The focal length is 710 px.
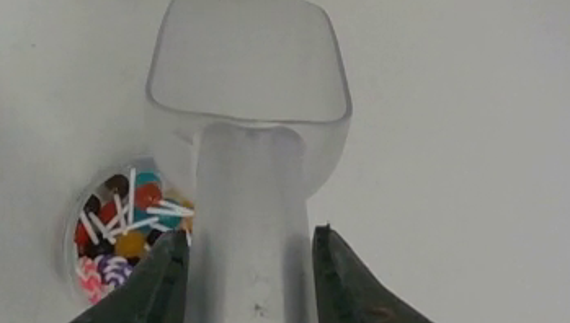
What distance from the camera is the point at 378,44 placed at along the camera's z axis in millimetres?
455

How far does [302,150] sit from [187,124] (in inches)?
1.14

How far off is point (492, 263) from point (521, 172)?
0.224 feet

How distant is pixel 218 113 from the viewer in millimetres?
170

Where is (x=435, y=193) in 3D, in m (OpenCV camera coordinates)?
(0.096, 0.020, 0.457)

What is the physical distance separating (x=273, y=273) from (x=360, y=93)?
12.67 inches

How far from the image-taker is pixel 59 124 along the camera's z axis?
0.37 metres

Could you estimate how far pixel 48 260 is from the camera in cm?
35.4

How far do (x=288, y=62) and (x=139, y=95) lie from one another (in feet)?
0.72

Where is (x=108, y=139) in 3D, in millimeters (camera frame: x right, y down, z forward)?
(-95, -12, 375)

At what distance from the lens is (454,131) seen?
47.0 centimetres

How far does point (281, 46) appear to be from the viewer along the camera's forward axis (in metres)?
0.18

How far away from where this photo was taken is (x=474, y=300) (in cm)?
45.7

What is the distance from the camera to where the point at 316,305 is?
12.9 centimetres

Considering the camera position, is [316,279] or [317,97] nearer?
[316,279]

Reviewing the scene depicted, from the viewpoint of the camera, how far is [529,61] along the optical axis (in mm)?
507

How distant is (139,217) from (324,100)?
18.6 centimetres

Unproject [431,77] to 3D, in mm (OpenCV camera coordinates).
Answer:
(96, -55, 469)

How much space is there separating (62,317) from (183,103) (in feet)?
0.73
